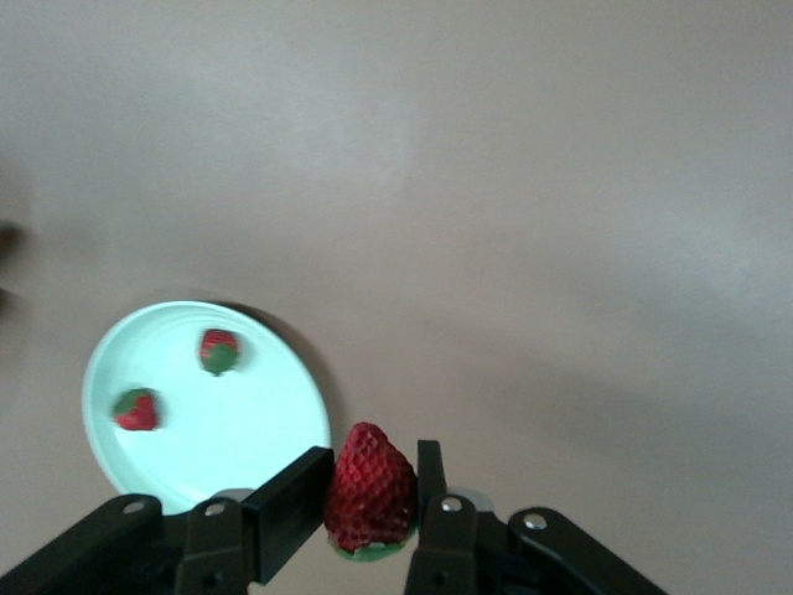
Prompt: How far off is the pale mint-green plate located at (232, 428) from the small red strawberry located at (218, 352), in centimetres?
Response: 7.7 cm

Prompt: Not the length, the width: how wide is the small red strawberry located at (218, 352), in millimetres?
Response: 27 mm

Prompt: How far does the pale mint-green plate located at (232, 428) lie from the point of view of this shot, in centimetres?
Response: 38.5 cm

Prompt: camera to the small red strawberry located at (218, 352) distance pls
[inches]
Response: 13.5 in

